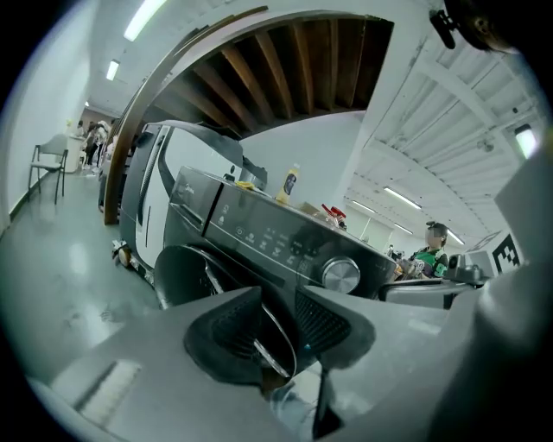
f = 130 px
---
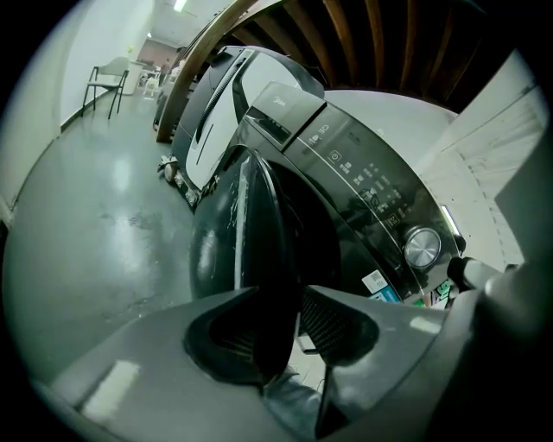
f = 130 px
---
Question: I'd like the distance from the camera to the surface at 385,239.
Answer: It's 16.8 centimeters away.

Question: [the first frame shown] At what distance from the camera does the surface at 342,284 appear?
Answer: The depth is 18.3 centimeters.

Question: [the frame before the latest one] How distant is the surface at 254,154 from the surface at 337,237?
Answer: roughly 171.5 centimeters

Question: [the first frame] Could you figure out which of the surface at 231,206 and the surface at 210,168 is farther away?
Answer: The surface at 210,168 is further.

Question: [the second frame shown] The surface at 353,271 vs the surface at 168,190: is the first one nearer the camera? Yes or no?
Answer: yes

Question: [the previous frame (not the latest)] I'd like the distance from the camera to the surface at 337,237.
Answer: Looks like 20.2 centimeters.

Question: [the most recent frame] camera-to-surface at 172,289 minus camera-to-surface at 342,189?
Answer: About 31.8 centimeters.

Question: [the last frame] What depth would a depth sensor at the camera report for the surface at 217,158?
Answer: 55.7 centimeters from the camera.

